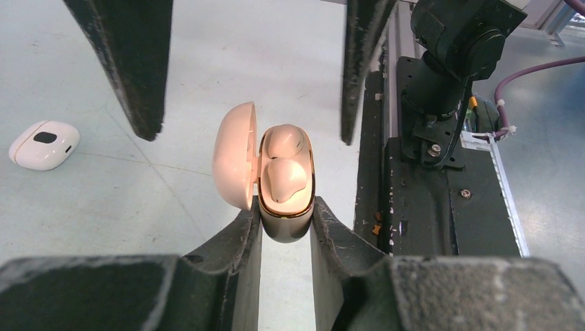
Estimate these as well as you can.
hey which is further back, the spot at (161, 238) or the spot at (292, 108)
the spot at (292, 108)
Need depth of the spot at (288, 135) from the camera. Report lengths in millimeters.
about 126 millimeters
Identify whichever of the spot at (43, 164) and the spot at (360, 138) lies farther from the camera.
the spot at (360, 138)
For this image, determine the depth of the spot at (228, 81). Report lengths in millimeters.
about 387 millimeters
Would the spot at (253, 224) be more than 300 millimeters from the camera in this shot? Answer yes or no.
no
